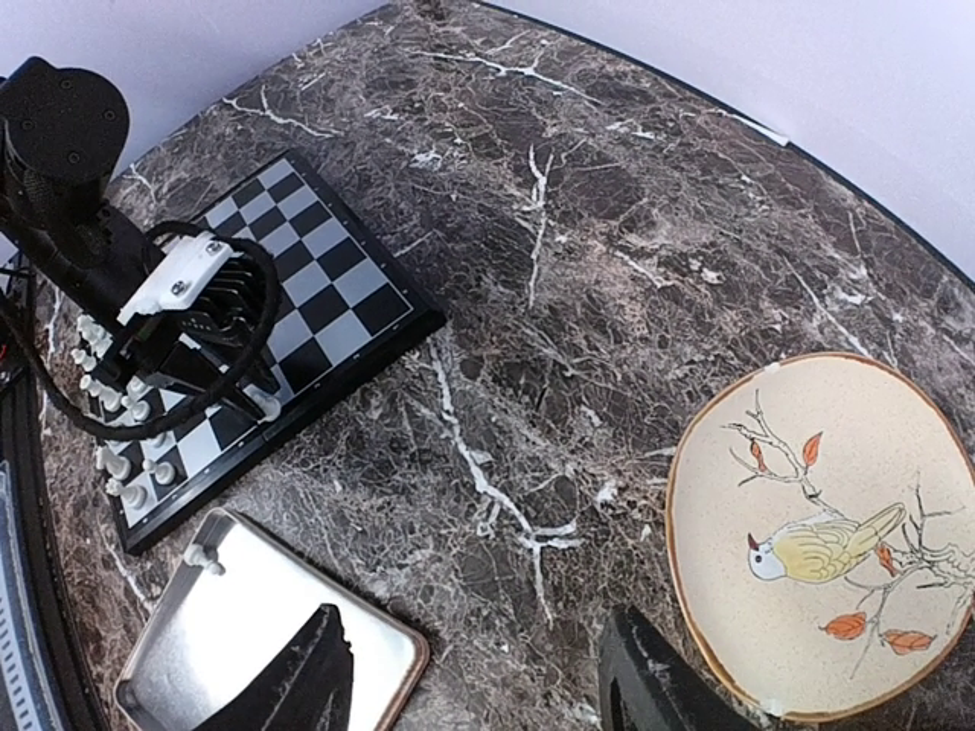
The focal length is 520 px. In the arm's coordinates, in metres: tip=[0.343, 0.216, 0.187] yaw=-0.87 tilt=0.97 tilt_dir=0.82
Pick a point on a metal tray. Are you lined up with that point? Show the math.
Metal tray: pixel (215, 631)
Spot straight below the gripper: (535, 633)
Error right in the image: about -0.198 m
Error up in the image: about -0.011 m
Image right, in the arm's axes = (cos(yaw), sin(yaw)) = (cos(-0.87), sin(-0.87)) = (0.645, -0.764)
Image up, in the arm's axes = (-sin(yaw), cos(yaw)) = (0.764, 0.645)
Move = error right * image right + error up * image up = -0.198 * (0.645, -0.764) + (-0.011) * (0.764, 0.645) = (-0.136, 0.144) m
New position = tip + move = (0.343, 0.216) + (-0.136, 0.144) = (0.207, 0.360) m
Length of the move = sqrt((-0.136)^2 + 0.144^2) = 0.198 m
Lined up (within 0.02 m)? 0.198 >= 0.02, so no
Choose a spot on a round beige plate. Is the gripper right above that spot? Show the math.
Round beige plate: pixel (820, 495)
Spot straight below the gripper: (535, 633)
Error right in the image: about 0.161 m
Error up in the image: about 0.055 m
Image right, in the arm's axes = (cos(yaw), sin(yaw)) = (cos(-0.87), sin(-0.87)) = (0.645, -0.764)
Image up, in the arm's axes = (-sin(yaw), cos(yaw)) = (0.764, 0.645)
Move = error right * image right + error up * image up = 0.161 * (0.645, -0.764) + 0.055 * (0.764, 0.645) = (0.146, -0.088) m
New position = tip + move = (0.343, 0.216) + (0.146, -0.088) = (0.489, 0.128) m
Length of the move = sqrt(0.146^2 + (-0.088)^2) = 0.170 m
Lined up (within 0.02 m)? 0.170 >= 0.02, so no
